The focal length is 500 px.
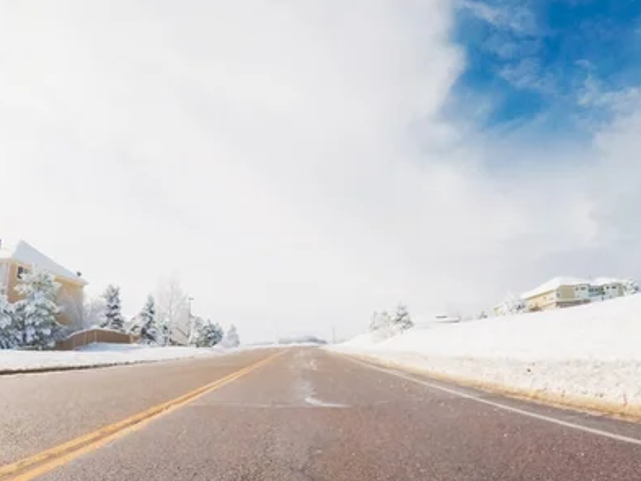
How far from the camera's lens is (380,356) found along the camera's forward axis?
35.0 m

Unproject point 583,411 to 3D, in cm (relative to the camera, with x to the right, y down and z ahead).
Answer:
(388, 254, 743)

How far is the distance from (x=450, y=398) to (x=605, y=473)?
5856 mm

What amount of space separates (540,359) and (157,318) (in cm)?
7022

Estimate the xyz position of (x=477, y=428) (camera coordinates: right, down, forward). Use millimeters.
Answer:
(1797, 2160, 5753)

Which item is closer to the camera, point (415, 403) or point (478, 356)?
point (415, 403)

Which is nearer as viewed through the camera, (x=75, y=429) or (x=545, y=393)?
(x=75, y=429)

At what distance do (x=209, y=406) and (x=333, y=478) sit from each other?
15.5 ft

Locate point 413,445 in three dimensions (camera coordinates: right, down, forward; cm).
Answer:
(87, 192, 466)

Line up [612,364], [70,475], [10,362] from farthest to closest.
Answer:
1. [10,362]
2. [612,364]
3. [70,475]

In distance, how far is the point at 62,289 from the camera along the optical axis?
179 ft

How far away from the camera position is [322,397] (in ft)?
31.5

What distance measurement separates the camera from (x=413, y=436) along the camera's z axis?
5207 mm

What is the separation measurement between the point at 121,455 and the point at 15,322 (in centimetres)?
4396

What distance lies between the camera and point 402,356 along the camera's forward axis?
29966mm

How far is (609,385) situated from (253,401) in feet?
20.1

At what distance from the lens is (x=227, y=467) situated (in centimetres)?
368

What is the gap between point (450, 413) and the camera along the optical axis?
7119 mm

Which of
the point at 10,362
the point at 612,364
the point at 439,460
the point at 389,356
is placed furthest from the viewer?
the point at 389,356

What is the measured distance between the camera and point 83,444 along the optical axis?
437cm

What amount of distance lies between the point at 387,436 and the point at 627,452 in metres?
2.13

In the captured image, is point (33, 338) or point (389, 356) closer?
point (389, 356)

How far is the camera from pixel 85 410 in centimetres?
684
